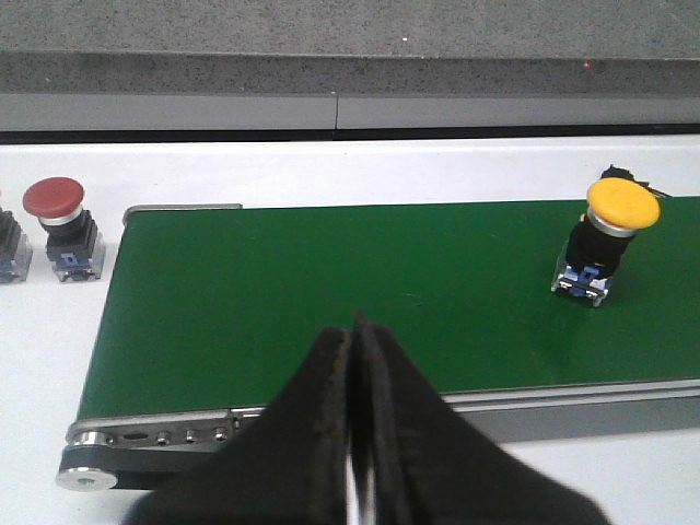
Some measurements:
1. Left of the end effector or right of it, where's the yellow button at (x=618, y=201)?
right
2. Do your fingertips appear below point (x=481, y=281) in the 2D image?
Yes.
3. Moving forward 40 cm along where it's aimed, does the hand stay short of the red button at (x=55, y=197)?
No.
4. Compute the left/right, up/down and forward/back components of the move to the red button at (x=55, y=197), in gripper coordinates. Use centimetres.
left: 19.4; down: 2.9; forward: 25.7
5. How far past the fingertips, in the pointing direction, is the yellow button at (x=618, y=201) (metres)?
0.198
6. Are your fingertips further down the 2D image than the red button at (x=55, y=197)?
Yes.
